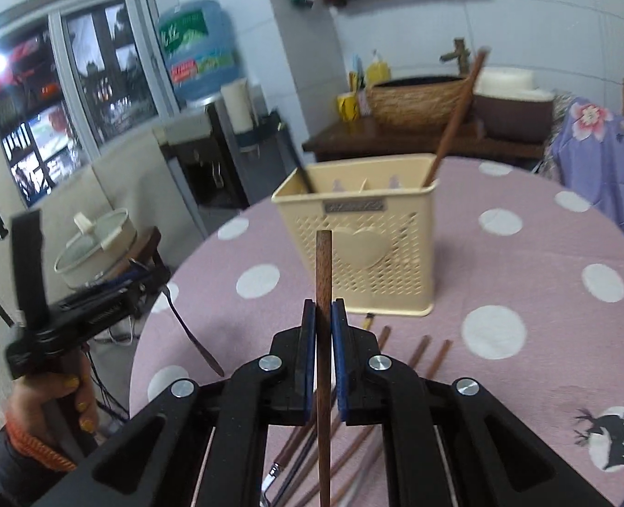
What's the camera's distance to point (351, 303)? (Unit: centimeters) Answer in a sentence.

Point (351, 303) appears at a camera distance of 31.9 cm.

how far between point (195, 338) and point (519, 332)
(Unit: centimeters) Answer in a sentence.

From point (195, 338) to point (519, 332) it is 39.2 cm.

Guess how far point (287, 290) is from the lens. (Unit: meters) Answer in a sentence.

From the viewpoint of this photo, point (287, 290) is 0.387 m away.

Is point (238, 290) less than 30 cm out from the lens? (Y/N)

N

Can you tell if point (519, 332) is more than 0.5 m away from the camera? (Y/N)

N

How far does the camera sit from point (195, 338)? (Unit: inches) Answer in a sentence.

The estimated depth of point (195, 338) from the camera is 13.8 in.

